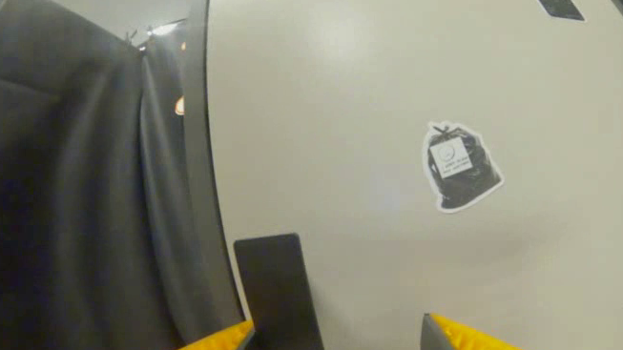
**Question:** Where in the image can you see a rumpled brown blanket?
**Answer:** No rumpled brown blanket visible

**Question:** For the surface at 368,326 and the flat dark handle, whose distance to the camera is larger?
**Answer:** The surface at 368,326

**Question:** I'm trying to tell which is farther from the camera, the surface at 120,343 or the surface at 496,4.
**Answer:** The surface at 120,343

